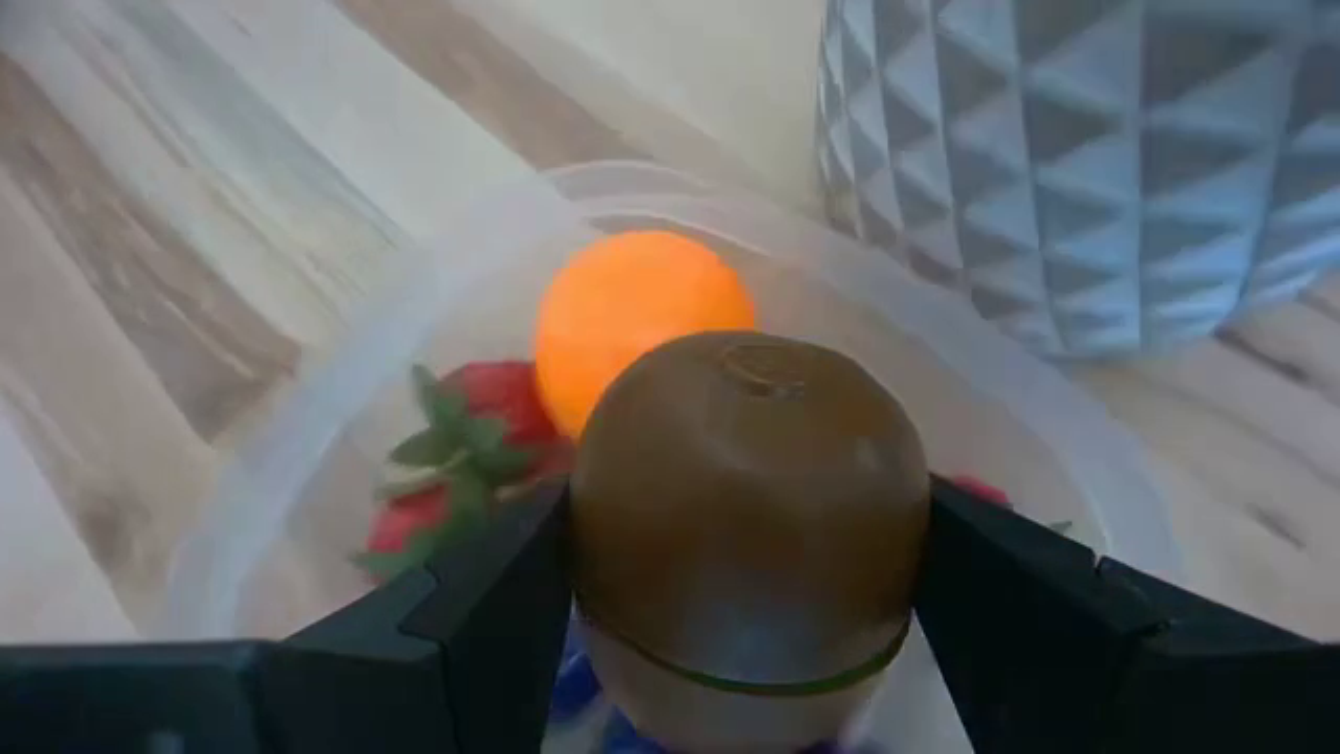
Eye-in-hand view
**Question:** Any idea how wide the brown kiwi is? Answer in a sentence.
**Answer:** The brown kiwi is roughly 0.047 m across.

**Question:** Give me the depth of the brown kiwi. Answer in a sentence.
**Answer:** In camera coordinates, the brown kiwi has a depth of 0.082 m.

